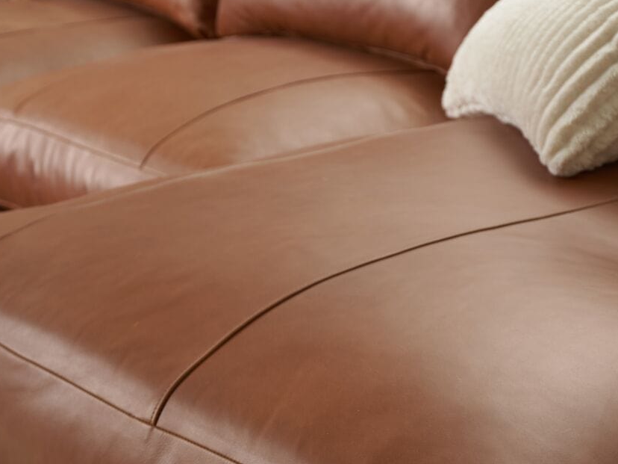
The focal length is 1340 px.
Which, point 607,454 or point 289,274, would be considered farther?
point 289,274

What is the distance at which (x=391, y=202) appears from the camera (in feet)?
4.22

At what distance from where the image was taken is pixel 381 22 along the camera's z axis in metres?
2.09

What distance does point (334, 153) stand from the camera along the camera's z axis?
4.90 ft

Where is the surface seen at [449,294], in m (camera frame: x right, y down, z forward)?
(0.11, 0.05, 1.04)

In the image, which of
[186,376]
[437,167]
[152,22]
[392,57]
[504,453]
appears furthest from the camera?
[152,22]

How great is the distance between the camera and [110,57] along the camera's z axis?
226 centimetres

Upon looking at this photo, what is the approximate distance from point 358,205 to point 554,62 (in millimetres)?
295

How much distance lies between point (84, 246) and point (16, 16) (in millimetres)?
1453

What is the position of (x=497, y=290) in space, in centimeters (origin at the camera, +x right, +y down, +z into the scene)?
(15, 5, 105)

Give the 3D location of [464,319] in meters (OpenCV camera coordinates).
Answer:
(0.12, 0.06, 0.99)

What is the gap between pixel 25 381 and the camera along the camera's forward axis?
3.67ft

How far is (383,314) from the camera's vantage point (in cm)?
101

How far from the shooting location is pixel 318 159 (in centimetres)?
146

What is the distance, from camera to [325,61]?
6.79 ft

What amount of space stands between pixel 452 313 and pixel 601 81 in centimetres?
44

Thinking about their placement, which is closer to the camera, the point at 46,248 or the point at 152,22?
the point at 46,248

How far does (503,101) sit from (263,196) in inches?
14.6

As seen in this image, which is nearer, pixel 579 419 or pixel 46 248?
pixel 579 419

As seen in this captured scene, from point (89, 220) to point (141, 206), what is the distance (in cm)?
5

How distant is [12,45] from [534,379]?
66.0 inches

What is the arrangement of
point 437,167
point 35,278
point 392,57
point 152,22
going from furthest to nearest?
point 152,22, point 392,57, point 437,167, point 35,278

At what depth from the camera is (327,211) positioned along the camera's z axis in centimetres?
126
